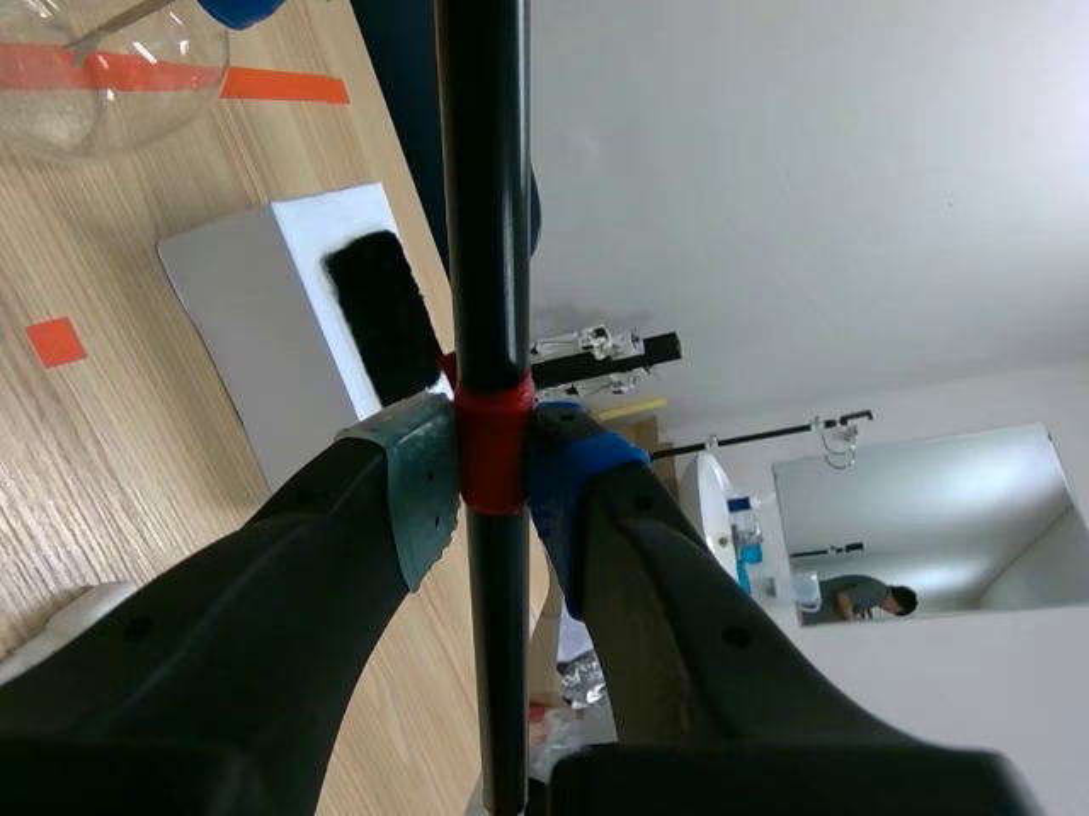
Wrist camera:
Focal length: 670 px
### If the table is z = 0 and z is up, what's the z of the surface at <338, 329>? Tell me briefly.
Its height is 78 millimetres.

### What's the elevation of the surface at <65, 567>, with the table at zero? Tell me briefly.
It's 0 millimetres up.

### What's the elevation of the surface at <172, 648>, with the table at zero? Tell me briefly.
Its height is 231 millimetres.

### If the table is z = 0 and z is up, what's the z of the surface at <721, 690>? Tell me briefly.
It's 276 millimetres up.

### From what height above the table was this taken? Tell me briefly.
It's 285 millimetres up.

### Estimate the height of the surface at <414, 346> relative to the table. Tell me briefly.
It's 90 millimetres up.

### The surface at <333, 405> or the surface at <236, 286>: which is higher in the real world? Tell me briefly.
The surface at <333, 405> is higher.

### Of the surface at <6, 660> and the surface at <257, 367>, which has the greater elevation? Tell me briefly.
The surface at <257, 367> is higher.

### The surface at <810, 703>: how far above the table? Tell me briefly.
It's 283 millimetres up.

